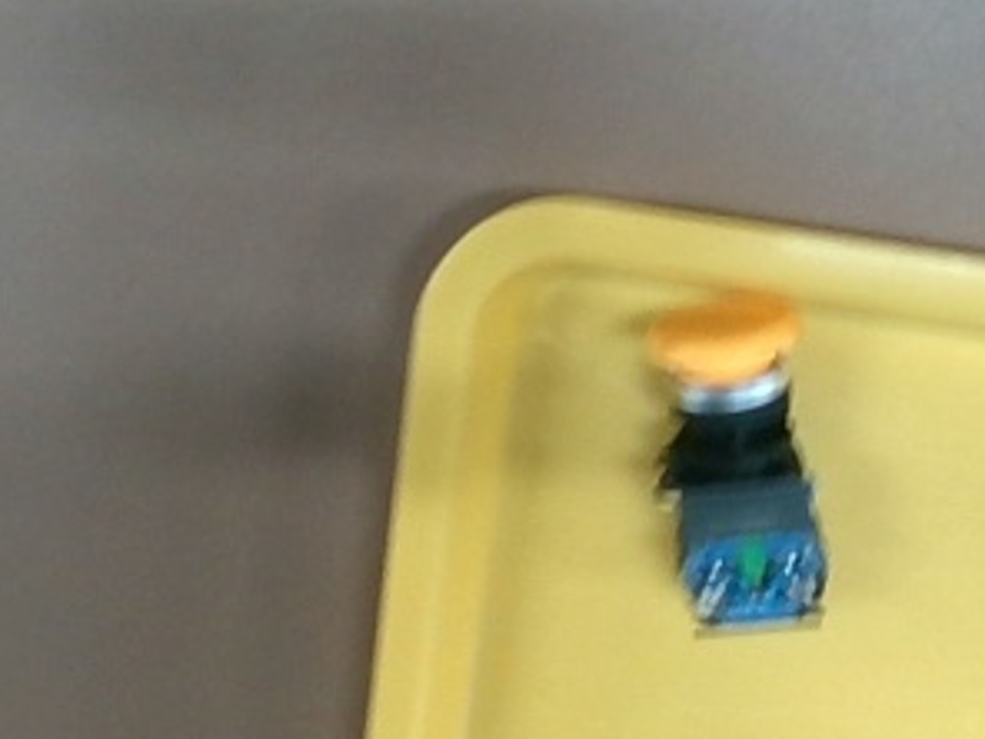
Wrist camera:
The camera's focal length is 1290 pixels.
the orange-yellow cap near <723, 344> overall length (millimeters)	35
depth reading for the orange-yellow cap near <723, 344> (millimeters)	309
